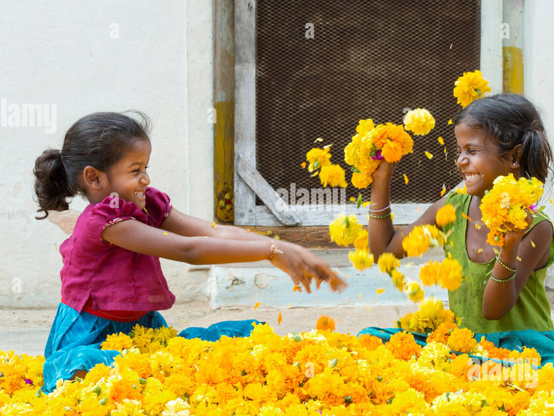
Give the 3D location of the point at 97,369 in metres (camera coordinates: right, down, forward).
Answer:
(-0.55, 0.50, 2.45)

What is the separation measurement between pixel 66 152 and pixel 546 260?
1800mm

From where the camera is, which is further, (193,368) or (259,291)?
(259,291)

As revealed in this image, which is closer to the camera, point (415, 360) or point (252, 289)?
point (415, 360)

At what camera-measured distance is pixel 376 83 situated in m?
5.79

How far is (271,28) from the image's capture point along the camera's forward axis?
568cm

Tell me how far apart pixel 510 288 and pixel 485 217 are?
0.38 metres

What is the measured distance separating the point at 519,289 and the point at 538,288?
0.28 meters

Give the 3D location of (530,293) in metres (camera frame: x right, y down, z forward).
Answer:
(0.94, 0.32, 2.89)

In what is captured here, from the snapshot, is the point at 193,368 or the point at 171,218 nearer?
the point at 193,368

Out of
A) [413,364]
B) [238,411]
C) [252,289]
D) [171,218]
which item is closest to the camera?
[238,411]

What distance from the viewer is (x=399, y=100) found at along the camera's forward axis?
5.81 meters

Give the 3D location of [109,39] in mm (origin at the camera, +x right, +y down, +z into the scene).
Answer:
(-1146, -1154, 5490)

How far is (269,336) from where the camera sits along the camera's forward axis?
2.48 m

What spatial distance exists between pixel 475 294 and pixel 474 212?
1.08 ft

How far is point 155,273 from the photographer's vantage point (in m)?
2.96

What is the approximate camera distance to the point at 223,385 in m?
2.31

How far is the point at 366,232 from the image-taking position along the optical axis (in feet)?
10.1

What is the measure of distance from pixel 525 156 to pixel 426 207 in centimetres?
310

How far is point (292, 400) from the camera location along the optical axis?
7.33ft

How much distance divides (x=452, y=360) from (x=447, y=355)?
0.03 meters

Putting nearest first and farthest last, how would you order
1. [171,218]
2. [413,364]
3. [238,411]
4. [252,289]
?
[238,411], [413,364], [171,218], [252,289]

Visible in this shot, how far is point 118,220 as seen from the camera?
8.93 feet
